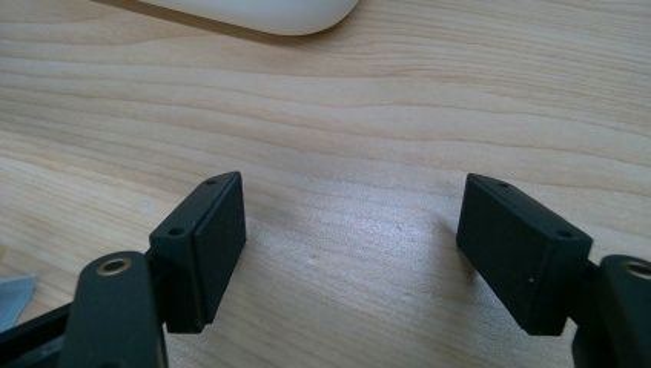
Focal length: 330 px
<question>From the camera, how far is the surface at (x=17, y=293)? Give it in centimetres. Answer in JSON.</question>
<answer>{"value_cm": 9.3}</answer>
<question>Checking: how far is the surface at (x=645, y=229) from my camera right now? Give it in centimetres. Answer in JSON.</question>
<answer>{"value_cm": 10.6}</answer>
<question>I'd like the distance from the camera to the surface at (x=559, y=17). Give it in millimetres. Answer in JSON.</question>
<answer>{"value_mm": 157}</answer>
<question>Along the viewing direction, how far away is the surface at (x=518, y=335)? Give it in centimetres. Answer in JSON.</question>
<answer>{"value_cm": 9.0}</answer>
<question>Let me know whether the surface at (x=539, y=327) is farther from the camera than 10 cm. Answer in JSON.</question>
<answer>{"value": false}</answer>
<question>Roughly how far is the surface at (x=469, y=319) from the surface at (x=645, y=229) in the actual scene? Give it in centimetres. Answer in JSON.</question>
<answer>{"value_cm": 6.8}</answer>
